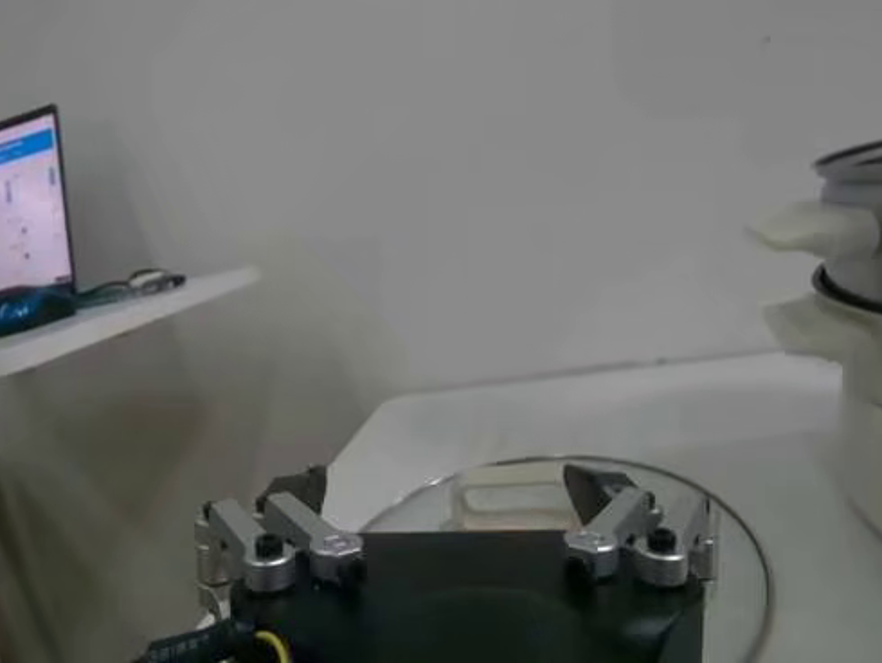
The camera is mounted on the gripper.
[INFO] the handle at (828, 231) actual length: 61 millimeters
